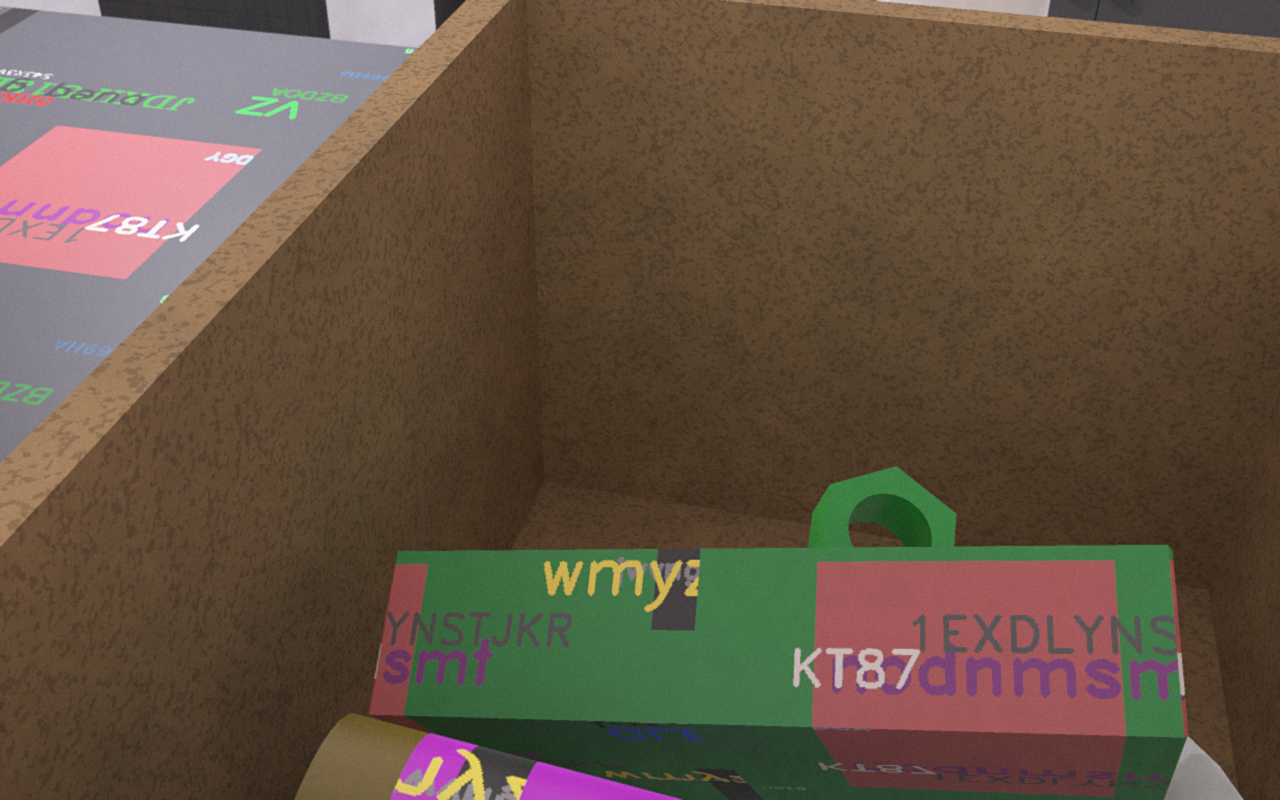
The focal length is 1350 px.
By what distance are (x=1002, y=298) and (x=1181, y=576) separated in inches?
5.69

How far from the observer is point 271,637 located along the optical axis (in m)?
0.335

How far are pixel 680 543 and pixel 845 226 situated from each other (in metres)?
0.151

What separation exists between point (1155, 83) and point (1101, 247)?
0.196ft

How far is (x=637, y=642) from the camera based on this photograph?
0.287m

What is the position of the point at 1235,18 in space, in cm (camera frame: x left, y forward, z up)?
(-79.1, 179.9, 50.7)

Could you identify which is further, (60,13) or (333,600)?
(60,13)

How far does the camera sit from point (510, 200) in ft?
1.564

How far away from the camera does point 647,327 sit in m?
0.526

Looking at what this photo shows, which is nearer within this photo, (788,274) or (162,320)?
(162,320)

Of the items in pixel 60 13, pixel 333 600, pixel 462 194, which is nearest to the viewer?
pixel 333 600

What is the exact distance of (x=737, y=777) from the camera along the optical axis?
0.324 m

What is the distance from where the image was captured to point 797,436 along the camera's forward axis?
539mm

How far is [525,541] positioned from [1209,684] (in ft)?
0.870

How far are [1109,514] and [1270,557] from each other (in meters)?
0.074

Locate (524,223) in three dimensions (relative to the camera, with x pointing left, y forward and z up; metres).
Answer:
(0.042, 0.498, 0.065)

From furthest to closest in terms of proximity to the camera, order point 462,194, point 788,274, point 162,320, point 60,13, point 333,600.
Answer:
point 60,13 > point 788,274 > point 462,194 > point 333,600 > point 162,320

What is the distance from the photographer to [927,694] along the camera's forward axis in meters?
0.266

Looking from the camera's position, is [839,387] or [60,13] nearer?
[839,387]

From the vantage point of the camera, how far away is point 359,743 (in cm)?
23.4

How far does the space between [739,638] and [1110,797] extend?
0.098 metres

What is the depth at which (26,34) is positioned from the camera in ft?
3.308

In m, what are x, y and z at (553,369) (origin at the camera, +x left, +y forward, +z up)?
(0.035, 0.549, 0.012)
